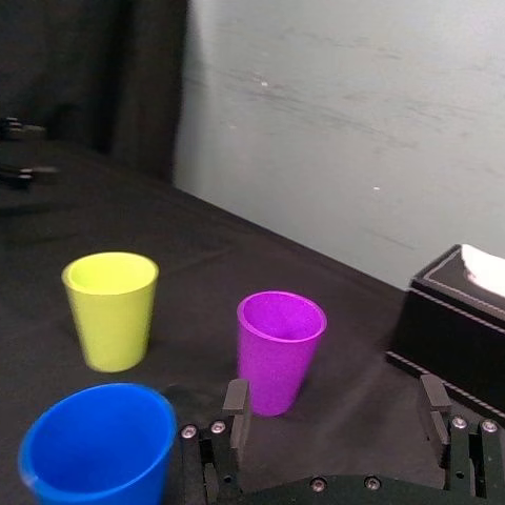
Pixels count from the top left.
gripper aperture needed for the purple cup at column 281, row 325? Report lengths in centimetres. roughly 5.5 cm
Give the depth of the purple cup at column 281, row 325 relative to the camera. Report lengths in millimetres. roughly 342 mm
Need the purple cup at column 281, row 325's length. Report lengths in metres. roughly 0.094 m
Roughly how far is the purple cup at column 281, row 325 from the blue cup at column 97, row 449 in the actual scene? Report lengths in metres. roughly 0.157 m
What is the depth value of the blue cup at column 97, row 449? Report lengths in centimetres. roughly 22.8 cm
